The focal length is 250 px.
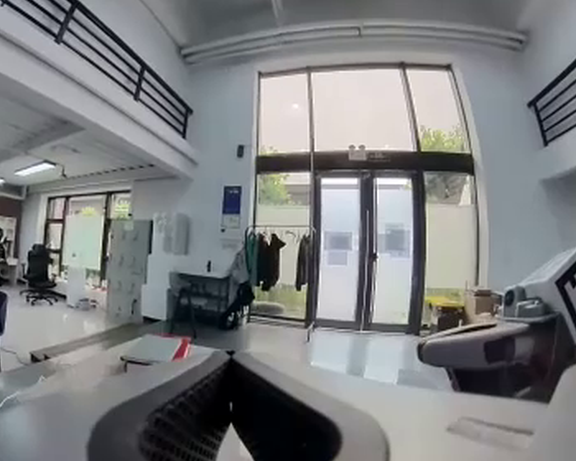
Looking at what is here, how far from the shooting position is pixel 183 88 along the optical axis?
3957 mm

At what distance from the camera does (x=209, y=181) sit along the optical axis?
12.781ft

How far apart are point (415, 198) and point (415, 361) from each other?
7.595 feet

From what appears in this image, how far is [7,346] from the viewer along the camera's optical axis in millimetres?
1602

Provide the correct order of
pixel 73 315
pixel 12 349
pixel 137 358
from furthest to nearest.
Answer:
1. pixel 73 315
2. pixel 12 349
3. pixel 137 358

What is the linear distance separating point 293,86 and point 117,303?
5.013 meters

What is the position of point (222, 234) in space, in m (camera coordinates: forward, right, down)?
(3.770, -1.005, 0.065)

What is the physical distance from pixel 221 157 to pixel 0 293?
11.806 ft

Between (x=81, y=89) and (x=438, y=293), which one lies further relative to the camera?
(x=438, y=293)

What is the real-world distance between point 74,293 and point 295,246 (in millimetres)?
4397

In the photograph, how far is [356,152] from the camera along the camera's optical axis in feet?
12.975

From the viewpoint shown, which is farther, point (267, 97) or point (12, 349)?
point (267, 97)

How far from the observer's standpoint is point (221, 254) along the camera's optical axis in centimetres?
373.5

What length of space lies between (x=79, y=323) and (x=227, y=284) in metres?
2.522

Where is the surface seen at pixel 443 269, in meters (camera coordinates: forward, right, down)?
(3.669, 2.399, 0.575)

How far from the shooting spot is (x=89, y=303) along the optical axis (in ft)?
12.264

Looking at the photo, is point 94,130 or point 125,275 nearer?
point 94,130

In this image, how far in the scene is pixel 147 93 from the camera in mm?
2881

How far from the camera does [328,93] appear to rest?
4.181 m

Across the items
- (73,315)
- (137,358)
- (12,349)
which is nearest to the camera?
(137,358)

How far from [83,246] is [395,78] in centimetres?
713.5

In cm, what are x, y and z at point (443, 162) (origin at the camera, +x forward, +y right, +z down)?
(376.8, 251.0, -105.6)

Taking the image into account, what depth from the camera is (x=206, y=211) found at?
12.614ft
